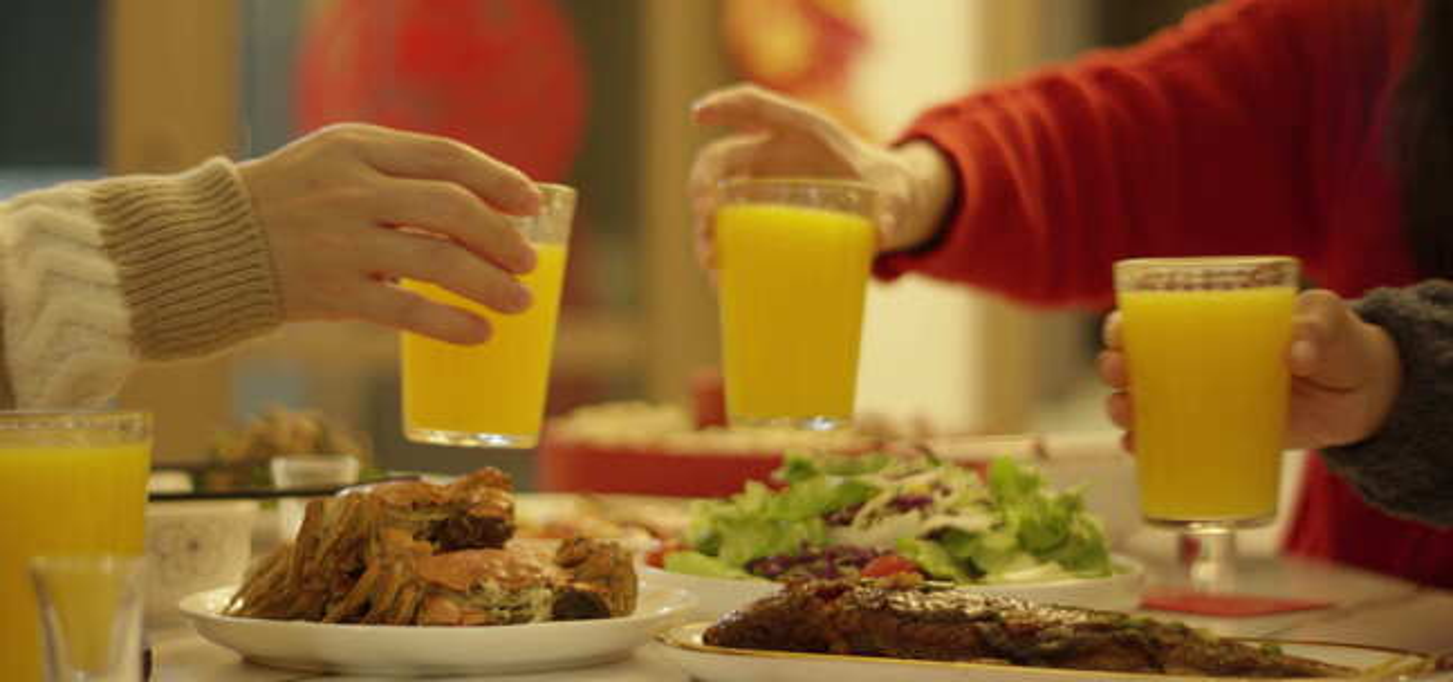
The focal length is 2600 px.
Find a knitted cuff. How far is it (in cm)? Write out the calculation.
Position in the image: (189, 261)
Opposite edges: (144, 176), (232, 344)
Apparent span = √((232 − 144)² + (344 − 176)²) = 190 px
Physical span ≈ 9.6 cm
Distance = focal length × physical span ÷ apparent span = 2600 × 9.6 ÷ 190 = 131.4 cm
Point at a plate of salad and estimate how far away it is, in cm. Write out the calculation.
Position in the image: (898, 535)
Opposite edges: (646, 557), (1140, 566)
Apparent span = √((1140 − 646)² + (566 − 557)²) = 494 px
Physical span ≈ 25.8 cm
Distance = focal length × physical span ÷ apparent span = 2600 × 25.8 ÷ 494 = 135.8 cm
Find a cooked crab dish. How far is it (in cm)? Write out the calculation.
Position in the image: (433, 561)
Opposite edges: (254, 566), (631, 566)
Apparent span = 631 − 254 = 377 px
Physical span ≈ 17.3 cm
Distance = focal length × physical span ÷ apparent span = 2600 × 17.3 ÷ 377 = 119.3 cm
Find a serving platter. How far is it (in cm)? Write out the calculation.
Position in the image: (433, 640)
Opposite edges: (209, 640), (685, 618)
Apparent span = √((685 − 209)² + (640 − 618)²) = 477 px
Physical span ≈ 21.3 cm
Distance = focal length × physical span ÷ apparent span = 2600 × 21.3 ÷ 477 = 116.1 cm
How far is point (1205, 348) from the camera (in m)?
1.318
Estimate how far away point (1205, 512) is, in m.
1.327
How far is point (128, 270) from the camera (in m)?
1.302
